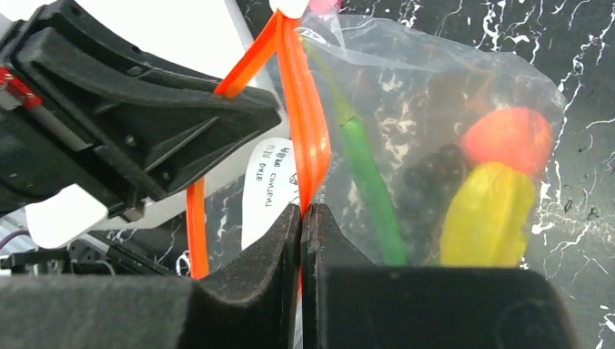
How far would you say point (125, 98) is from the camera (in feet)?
0.610

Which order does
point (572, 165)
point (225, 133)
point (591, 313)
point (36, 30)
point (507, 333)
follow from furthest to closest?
point (572, 165), point (591, 313), point (225, 133), point (36, 30), point (507, 333)

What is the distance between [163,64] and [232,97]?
0.041 meters

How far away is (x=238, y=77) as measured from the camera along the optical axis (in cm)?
20.9

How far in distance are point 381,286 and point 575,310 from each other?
1.6 cm

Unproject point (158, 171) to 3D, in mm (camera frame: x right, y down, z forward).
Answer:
(-82, -2, 222)

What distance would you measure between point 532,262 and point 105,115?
382 mm

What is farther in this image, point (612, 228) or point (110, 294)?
point (612, 228)

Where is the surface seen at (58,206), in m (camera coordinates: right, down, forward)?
(-0.288, 0.037, 0.468)

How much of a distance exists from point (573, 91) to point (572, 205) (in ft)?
0.385

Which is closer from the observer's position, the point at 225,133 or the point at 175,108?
the point at 175,108

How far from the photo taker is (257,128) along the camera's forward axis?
23.1cm

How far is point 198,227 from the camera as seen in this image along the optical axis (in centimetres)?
25.2

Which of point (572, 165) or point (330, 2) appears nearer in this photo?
point (572, 165)

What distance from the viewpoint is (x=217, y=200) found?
21.15 inches

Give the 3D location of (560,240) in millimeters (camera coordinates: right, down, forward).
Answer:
(245, 63, 368)

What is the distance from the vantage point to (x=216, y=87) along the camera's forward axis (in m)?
0.217

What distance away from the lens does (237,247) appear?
0.513m

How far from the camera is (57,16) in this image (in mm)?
185

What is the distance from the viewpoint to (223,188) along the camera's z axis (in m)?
0.535

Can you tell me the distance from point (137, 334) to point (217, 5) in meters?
0.428

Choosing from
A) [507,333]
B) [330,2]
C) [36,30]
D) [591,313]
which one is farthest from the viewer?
[330,2]

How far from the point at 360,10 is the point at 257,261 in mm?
482
